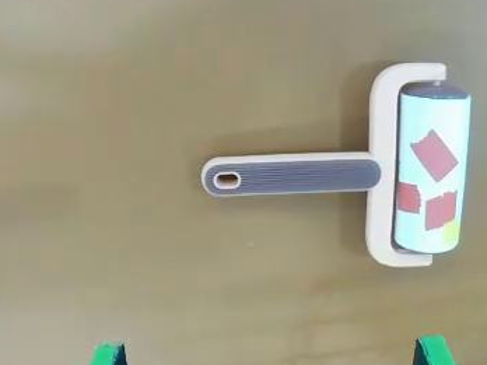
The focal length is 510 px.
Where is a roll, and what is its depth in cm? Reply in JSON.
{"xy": [434, 109], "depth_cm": 29.8}
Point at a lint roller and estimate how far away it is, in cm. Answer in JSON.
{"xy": [412, 169], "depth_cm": 31.5}
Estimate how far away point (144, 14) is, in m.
0.293
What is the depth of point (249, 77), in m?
0.314
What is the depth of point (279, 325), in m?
0.377
